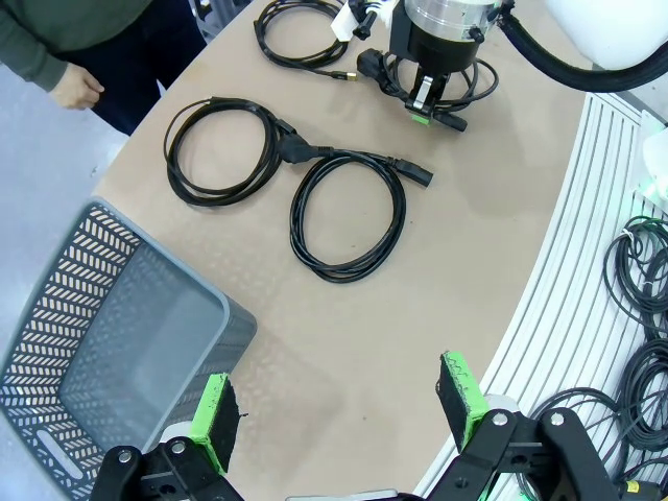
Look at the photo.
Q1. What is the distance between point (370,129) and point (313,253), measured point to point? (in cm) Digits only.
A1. 18.3

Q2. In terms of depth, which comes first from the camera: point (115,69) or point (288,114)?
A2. point (288,114)

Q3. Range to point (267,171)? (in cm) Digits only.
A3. 46.9

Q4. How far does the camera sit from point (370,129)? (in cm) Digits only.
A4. 48.2

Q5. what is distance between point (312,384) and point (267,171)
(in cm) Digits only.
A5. 26.7

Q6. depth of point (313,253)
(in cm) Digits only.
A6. 44.7

